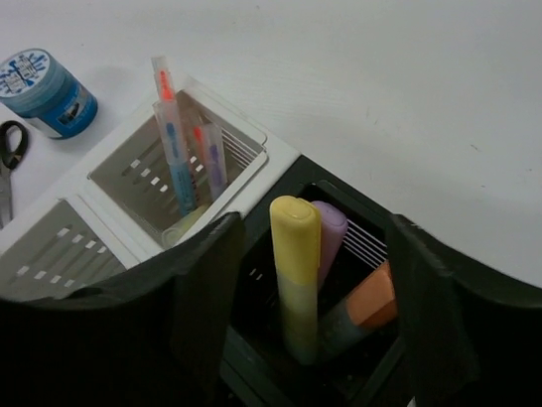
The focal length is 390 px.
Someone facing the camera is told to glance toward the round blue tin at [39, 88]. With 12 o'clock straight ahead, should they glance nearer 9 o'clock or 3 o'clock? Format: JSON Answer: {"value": "3 o'clock"}
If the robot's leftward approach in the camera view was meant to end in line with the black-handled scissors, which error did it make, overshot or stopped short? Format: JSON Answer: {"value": "stopped short"}
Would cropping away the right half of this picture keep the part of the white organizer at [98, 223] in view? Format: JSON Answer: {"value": "yes"}
